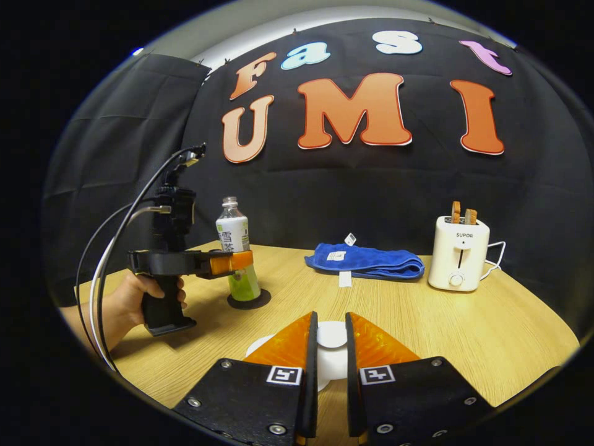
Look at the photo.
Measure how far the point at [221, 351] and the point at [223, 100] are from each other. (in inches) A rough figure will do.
41 in

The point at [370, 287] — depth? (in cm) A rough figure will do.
38 cm

